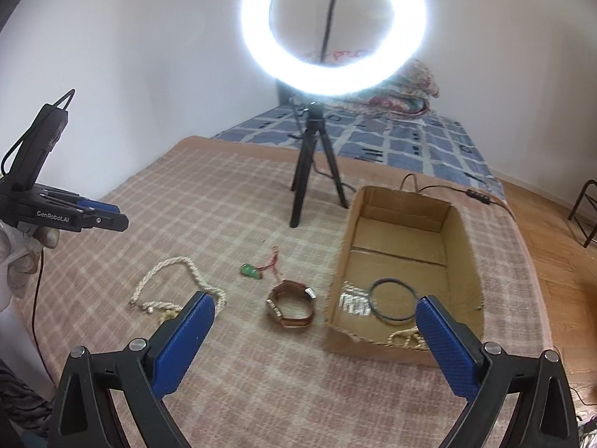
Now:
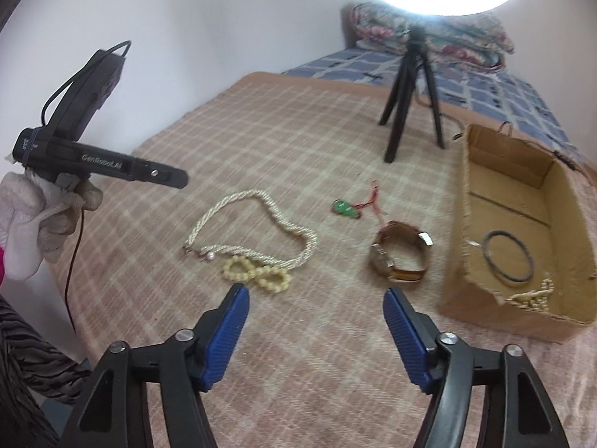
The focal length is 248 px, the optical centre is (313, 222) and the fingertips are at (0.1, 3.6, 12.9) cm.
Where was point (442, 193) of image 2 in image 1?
[335, 252]
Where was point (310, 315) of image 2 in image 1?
[222, 353]
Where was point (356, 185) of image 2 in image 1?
[261, 250]
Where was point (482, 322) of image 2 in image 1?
[366, 356]
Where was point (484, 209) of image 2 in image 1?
[374, 261]
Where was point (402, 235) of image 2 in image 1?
[294, 290]
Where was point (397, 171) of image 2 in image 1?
[298, 234]
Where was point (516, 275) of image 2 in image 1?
[398, 315]
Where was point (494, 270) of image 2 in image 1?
[376, 313]
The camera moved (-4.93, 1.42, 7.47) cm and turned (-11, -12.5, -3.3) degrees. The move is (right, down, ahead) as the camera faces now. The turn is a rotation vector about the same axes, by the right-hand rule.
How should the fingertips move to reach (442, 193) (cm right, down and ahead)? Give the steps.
In image 1: (335, 252)
Lens distortion: too large to triangulate
Depth by eye: about 27.7 cm
Right of the camera: about 16.0 cm
Down from the camera: about -3.5 cm
From the fingertips = (right, down, depth) - fingertips = (16.0, -3.5, 27.7) - (0.1, 3.6, 12.9) = (15.9, -7.1, 14.8) cm
Would closing now pinch that exact spot? no
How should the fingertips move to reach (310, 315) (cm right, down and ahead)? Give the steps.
In image 1: (222, 353)
Lens distortion: too large to triangulate
Depth by eye: about 20.0 cm
Right of the camera: about -0.3 cm
Down from the camera: about 7.9 cm
From the fingertips = (right, down, depth) - fingertips = (-0.3, 7.9, 20.0) - (0.1, 3.6, 12.9) = (-0.4, 4.3, 7.1) cm
Would closing now pinch that exact spot? no
